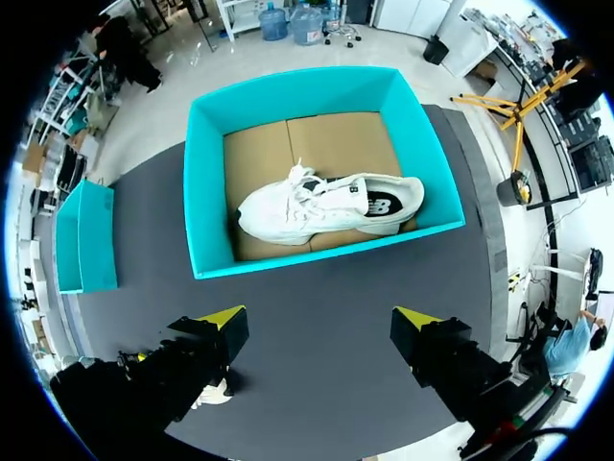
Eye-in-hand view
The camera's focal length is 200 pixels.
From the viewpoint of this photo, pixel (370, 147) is 37.5 centimeters away.
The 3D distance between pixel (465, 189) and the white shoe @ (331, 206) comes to 36.1 centimeters.
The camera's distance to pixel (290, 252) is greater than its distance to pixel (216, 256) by 7.6 centimeters.
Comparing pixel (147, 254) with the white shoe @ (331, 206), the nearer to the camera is the white shoe @ (331, 206).
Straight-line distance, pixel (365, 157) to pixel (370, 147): 2.8 centimeters.
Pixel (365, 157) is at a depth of 37.2 centimeters.
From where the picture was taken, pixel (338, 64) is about 127.1 centimeters away.
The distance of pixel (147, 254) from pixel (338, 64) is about 187.0 centimeters.
